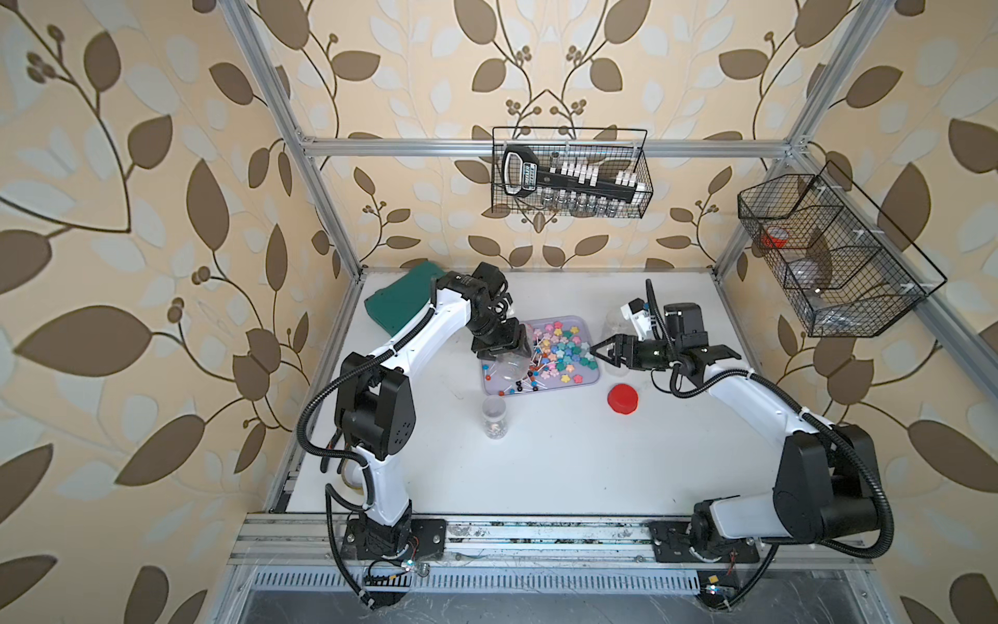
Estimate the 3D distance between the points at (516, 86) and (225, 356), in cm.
80.5
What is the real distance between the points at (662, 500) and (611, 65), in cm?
92.4
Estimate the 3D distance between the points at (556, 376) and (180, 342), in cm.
75.3
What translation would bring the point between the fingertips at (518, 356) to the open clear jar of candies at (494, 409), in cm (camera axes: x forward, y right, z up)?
-0.6, -5.3, -11.5
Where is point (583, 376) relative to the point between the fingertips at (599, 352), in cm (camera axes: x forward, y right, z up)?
12.7, -1.2, -7.6
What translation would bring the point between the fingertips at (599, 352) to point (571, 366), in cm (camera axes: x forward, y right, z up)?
14.3, -4.1, -5.1
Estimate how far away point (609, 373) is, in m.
0.99
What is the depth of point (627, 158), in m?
0.94
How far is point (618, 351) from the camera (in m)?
0.76
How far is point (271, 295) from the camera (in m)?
0.87
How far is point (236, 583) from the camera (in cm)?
71.1
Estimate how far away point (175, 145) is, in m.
0.61
